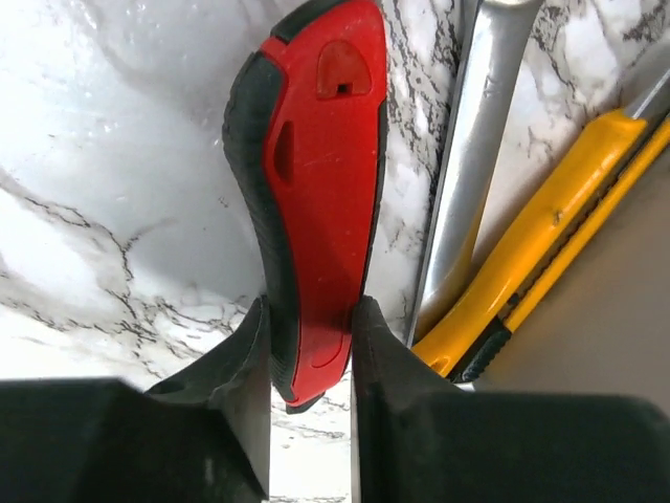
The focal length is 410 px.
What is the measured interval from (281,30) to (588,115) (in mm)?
111

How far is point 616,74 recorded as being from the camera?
127 mm

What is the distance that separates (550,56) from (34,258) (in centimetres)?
15.9

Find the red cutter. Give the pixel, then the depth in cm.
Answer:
(319, 178), 9.4 cm

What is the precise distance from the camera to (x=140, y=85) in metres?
0.095

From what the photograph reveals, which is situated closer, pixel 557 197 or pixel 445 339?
pixel 557 197

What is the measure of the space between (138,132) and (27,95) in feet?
0.076

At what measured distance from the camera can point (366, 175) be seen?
10.1 cm

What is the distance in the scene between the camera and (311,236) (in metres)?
0.103

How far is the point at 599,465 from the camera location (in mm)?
29

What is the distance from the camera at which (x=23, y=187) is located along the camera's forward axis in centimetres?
10.3

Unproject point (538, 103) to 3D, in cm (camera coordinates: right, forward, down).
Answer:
(6.3, 12.7, -4.8)

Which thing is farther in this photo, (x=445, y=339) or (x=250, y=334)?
(x=445, y=339)

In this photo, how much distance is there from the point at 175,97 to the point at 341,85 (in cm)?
4.4

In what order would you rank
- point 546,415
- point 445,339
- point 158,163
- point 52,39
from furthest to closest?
point 445,339
point 158,163
point 52,39
point 546,415

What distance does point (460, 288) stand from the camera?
0.161 metres

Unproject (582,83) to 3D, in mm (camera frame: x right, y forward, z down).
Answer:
(76, 126, -54)

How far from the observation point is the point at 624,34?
119mm

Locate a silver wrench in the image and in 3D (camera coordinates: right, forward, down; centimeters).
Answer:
(476,157), at (4.5, 13.1, -3.2)
